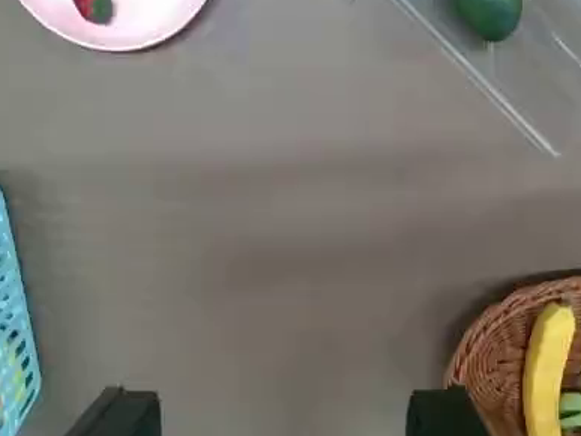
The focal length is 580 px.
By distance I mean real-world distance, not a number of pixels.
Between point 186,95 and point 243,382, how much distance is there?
32.2cm

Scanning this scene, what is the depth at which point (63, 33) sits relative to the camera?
1.757ft

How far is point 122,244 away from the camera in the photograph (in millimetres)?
615

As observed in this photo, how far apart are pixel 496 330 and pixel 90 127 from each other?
1.535 ft

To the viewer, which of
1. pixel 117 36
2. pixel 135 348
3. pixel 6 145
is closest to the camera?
pixel 117 36

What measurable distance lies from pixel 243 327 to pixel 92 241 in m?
0.18

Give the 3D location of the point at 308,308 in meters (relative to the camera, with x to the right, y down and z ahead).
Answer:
(0.020, 0.099, 0.636)

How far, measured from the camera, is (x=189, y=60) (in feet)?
1.85

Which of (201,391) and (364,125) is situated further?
(201,391)

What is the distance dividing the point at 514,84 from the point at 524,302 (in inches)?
8.60

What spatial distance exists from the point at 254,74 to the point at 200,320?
269mm

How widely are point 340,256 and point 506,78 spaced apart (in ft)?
0.81

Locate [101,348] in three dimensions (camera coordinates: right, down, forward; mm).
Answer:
(-206, 142, 649)

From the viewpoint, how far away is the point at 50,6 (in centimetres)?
53.7

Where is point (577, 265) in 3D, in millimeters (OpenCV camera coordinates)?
(317, 52, 621)

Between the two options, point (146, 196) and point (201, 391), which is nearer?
point (146, 196)

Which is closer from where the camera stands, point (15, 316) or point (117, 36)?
point (117, 36)

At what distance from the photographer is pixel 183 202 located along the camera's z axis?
60.2cm

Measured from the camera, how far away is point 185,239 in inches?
24.16

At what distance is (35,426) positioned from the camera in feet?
2.22

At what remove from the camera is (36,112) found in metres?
0.58

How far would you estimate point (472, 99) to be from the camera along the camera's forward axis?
572mm

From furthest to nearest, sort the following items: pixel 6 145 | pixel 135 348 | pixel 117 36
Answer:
pixel 135 348, pixel 6 145, pixel 117 36
